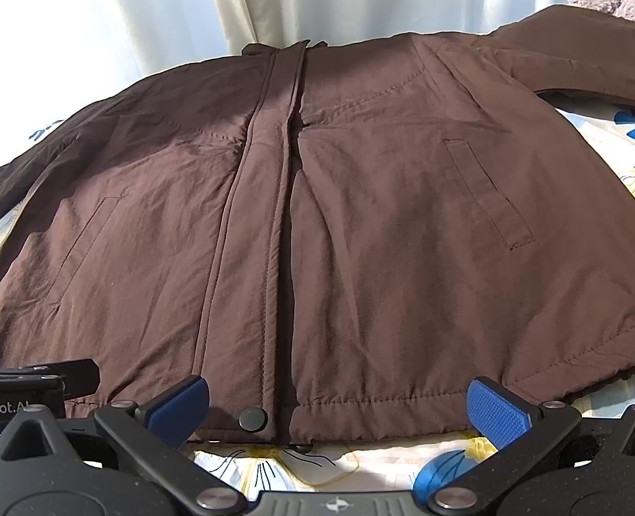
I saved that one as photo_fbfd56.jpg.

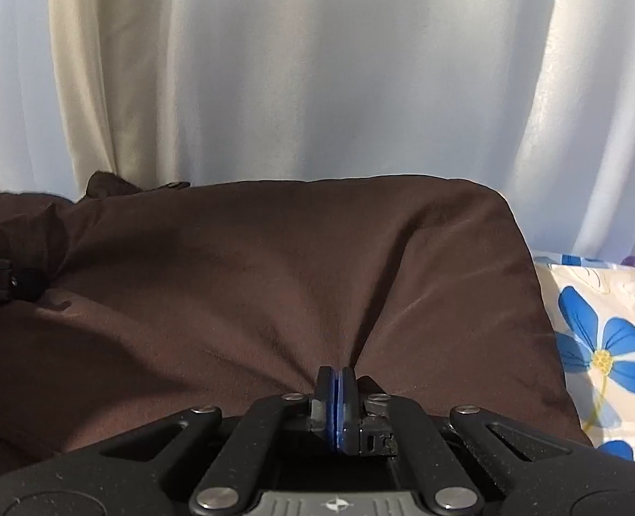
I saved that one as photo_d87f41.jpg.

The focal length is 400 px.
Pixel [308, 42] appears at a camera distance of 34 cm.
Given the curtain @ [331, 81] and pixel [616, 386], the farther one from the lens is the curtain @ [331, 81].
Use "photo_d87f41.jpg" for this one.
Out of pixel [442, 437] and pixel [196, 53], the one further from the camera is pixel [196, 53].
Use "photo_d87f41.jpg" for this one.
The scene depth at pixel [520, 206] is 40 cm.
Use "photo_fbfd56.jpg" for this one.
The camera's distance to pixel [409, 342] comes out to 17 cm.
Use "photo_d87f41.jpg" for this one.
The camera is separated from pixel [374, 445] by 9 cm.
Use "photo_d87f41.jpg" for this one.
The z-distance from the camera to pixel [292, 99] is 37 cm.
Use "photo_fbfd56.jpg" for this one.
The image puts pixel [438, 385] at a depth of 15 cm.
